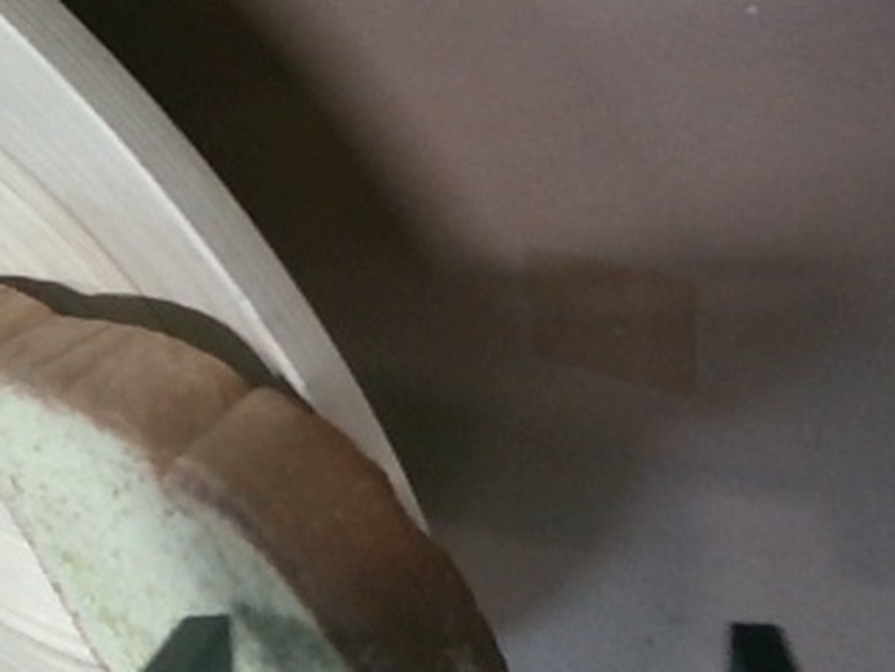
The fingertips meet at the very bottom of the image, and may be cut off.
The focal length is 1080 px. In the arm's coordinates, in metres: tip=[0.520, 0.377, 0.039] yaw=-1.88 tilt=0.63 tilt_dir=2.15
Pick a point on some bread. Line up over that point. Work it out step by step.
Bread: pixel (177, 492)
Where the gripper would land: (488, 667)
Gap right in the image ≈ -0.038 m
Gap up in the image ≈ 0.035 m
Image right, in the arm's axes = (cos(yaw), sin(yaw)) = (cos(-1.88), sin(-1.88)) = (-0.304, -0.953)
Image up, in the arm's axes = (-sin(yaw), cos(yaw)) = (0.953, -0.304)
Move = gap right × image right + gap up × image up = -0.038 × (-0.304, -0.953) + 0.035 × (0.953, -0.304) = (0.045, 0.026) m
New position = tip + move = (0.520, 0.377) + (0.045, 0.026) = (0.565, 0.403) m
Distance to move = √(0.045² + 0.026²) = 0.052 m
Lined up before the move (within 0.02 m)? 0.052 ≥ 0.02, so no
